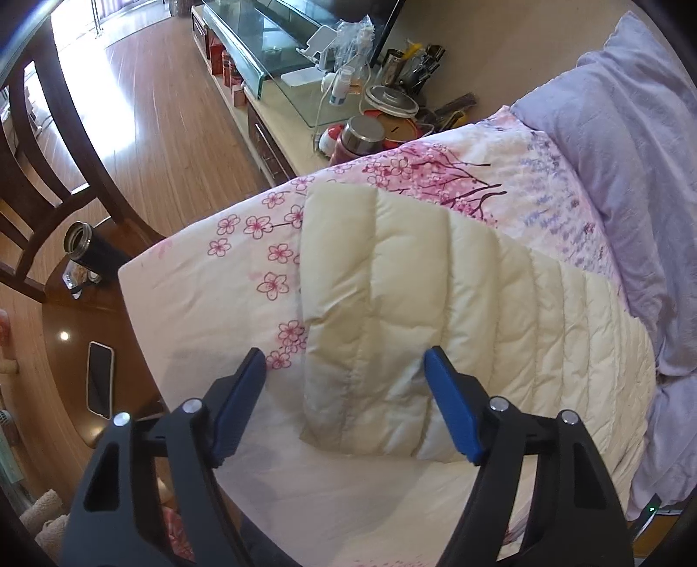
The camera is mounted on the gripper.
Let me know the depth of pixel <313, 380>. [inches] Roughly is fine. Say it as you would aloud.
four inches
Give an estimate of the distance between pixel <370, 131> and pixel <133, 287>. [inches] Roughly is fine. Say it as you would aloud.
nineteen inches
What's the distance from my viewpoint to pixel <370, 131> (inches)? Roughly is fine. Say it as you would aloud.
seventeen inches
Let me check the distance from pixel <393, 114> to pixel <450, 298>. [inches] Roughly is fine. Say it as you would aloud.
twenty-two inches
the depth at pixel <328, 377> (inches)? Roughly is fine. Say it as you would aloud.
four inches
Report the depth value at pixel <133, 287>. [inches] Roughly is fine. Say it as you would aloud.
four inches
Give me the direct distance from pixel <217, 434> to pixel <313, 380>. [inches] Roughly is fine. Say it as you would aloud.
two inches
